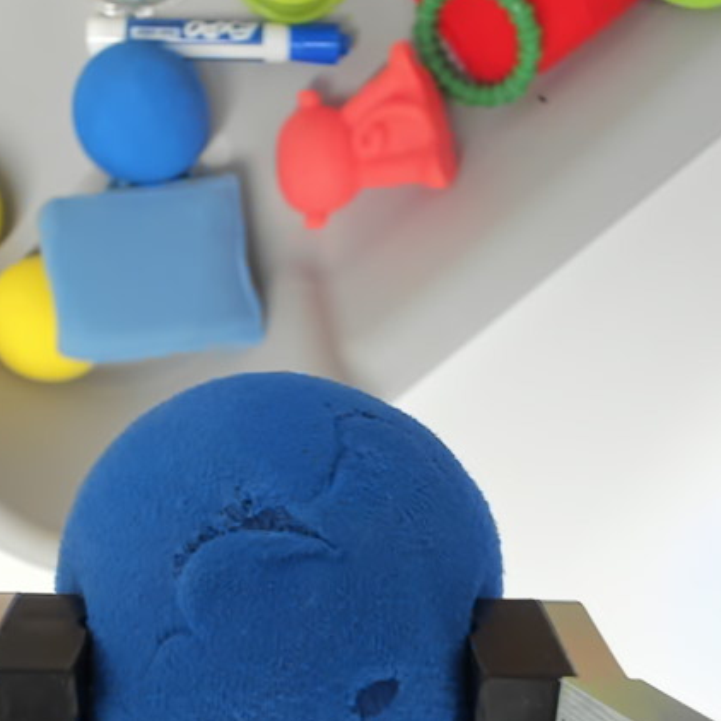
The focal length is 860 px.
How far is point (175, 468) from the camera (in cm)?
10.9
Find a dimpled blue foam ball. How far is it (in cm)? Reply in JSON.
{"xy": [281, 556], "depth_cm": 10.2}
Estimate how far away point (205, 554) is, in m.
0.10
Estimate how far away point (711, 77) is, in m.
0.36
